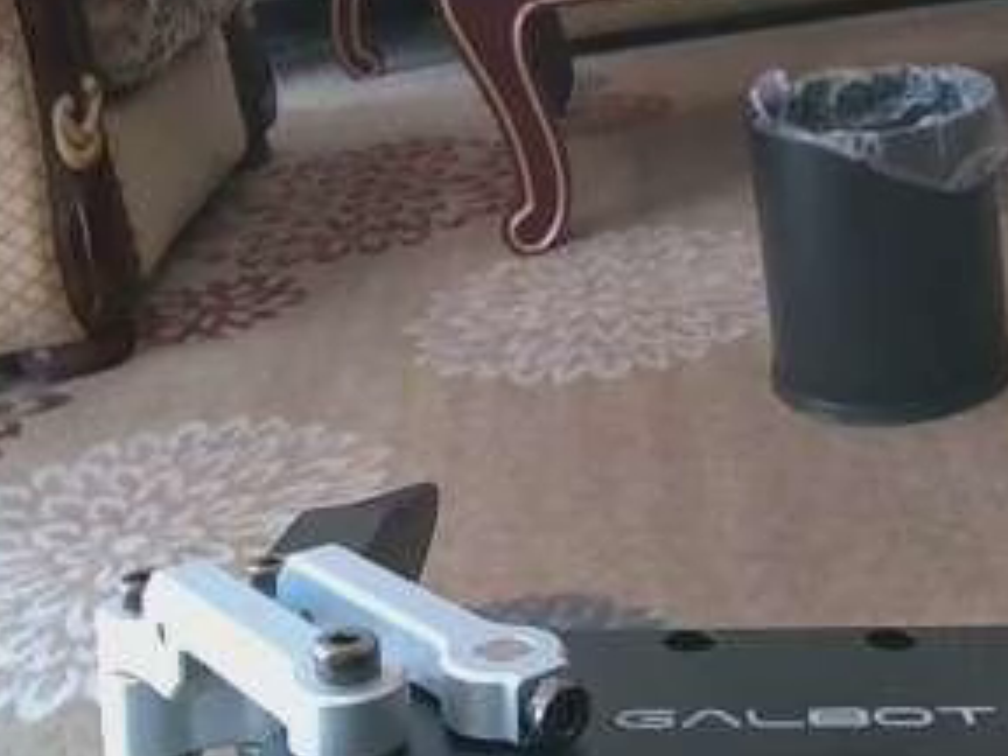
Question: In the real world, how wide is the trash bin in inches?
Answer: 7.9 inches

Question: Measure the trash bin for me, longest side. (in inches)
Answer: 13.0 inches

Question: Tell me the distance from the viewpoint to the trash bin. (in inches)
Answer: 44.6 inches

